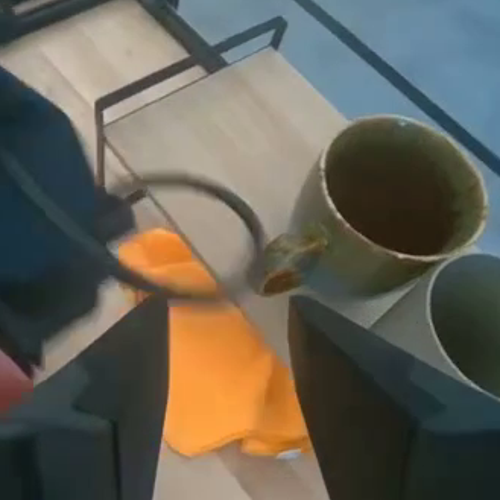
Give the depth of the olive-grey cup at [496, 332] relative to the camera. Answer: 27.1 cm
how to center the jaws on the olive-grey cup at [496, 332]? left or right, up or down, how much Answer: 15.7 cm right and 8.7 cm down
